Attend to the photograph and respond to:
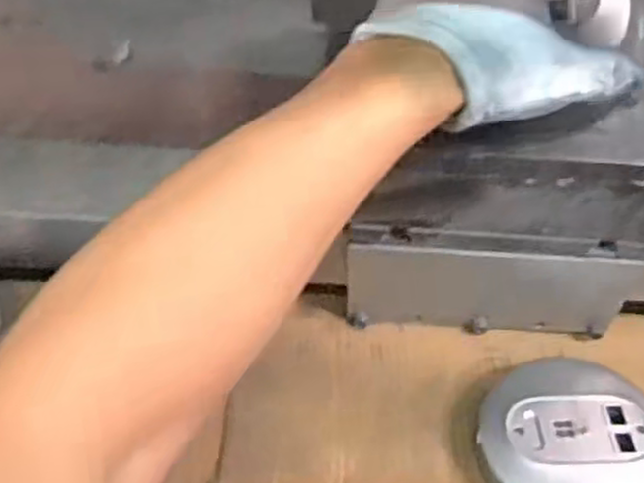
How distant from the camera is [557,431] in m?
0.486

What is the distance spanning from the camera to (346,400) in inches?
21.46

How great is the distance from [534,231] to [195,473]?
27.9 cm

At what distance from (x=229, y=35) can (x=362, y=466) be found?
362 mm

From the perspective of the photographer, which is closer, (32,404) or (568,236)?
(32,404)

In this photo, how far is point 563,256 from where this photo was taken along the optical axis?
0.516m

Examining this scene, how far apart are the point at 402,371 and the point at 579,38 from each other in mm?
273

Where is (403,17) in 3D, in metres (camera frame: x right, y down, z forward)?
(0.042, -0.110, 0.382)

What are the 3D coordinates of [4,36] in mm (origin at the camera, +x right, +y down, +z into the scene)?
(-242, -156, 634)

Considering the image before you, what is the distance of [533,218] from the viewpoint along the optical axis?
489 millimetres

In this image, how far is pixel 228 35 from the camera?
64.2cm

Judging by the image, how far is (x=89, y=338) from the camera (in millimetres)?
265

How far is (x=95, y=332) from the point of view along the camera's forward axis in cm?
26.6

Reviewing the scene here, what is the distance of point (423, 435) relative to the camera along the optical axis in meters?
0.520

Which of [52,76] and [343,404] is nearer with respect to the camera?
[343,404]

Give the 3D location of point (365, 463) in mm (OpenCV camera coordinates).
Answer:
(31, 152, 505)

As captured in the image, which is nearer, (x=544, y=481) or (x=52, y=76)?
(x=544, y=481)

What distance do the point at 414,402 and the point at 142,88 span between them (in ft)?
1.057

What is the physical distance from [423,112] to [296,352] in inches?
10.68

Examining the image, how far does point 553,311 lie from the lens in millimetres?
575

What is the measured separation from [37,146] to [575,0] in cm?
39.5

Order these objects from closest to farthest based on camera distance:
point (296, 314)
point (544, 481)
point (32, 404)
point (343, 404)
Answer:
point (32, 404)
point (544, 481)
point (343, 404)
point (296, 314)

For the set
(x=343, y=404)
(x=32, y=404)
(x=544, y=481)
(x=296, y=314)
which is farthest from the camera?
(x=296, y=314)
